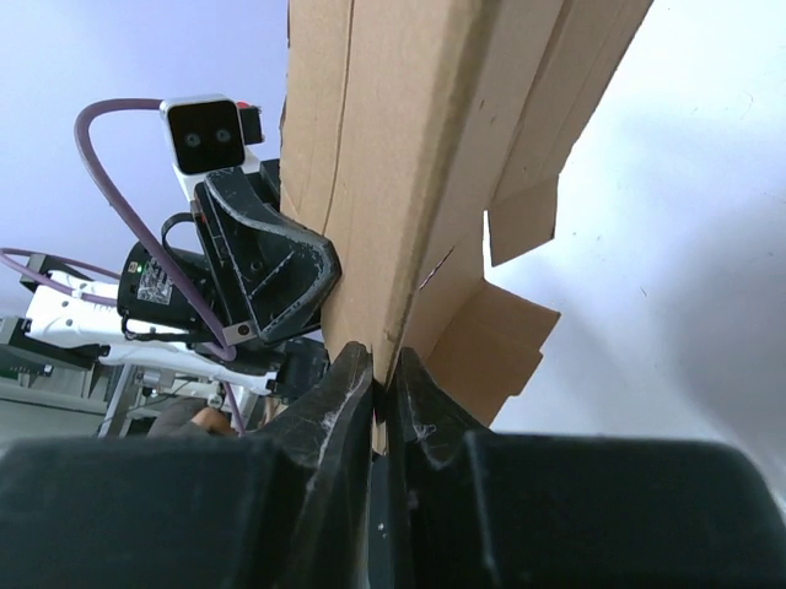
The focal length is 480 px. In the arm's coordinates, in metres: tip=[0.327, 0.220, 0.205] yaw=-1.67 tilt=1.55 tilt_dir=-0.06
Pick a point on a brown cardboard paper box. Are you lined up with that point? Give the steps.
Brown cardboard paper box: at (459, 82)
Spot straight below the gripper: (773, 450)
Offset right in the image ≈ 0.086 m (as if seen from straight overhead; perspective puts the point's pixel left of the landing spot)
Offset up in the image ≈ -0.002 m
Image right, in the arm's axes = (cos(yaw), sin(yaw)) = (cos(-1.67), sin(-1.67)) = (-0.099, -0.995)
Image up, in the arm's axes = (-sin(yaw), cos(yaw)) = (0.995, -0.099)
Move = offset right · image right + offset up · image up = 0.086 · (-0.099, -0.995) + (-0.002) · (0.995, -0.099) = (-0.011, -0.085) m
Goal = tip + move = (0.327, 0.220) + (-0.011, -0.085) = (0.316, 0.135) m
Length of the move = √((-0.011)² + (-0.085)²) = 0.086 m
Lined up (within 0.02 m)? 0.086 ≥ 0.02, so no
